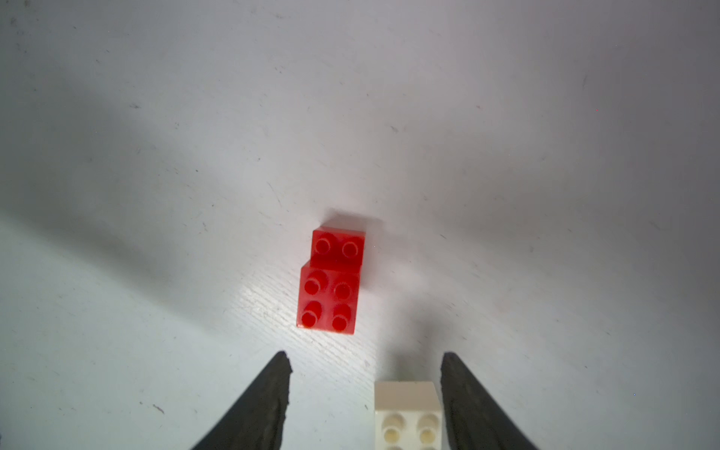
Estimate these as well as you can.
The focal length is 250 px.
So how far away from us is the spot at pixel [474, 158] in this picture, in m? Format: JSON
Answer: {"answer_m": 0.160}
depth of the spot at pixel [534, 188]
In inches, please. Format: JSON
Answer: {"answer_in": 6.4}
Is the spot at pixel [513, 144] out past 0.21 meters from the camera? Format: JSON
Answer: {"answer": false}
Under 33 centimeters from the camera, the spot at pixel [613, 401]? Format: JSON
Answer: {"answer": true}
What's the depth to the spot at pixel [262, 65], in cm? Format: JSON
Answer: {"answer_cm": 15.5}
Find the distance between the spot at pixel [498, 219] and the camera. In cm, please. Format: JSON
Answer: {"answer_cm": 16.4}
